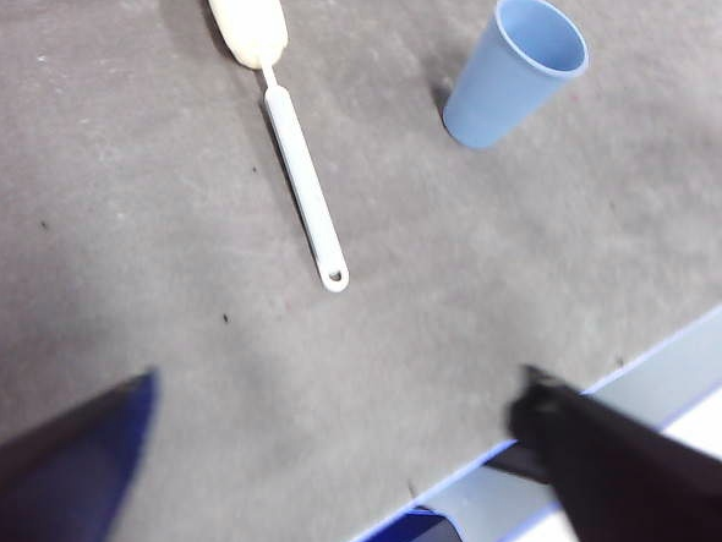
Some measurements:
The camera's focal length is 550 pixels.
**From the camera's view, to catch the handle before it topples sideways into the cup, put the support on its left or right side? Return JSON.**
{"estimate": "right"}

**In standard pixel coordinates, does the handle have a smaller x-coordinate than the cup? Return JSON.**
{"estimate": "yes"}

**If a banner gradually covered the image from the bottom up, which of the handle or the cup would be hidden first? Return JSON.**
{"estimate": "the handle"}

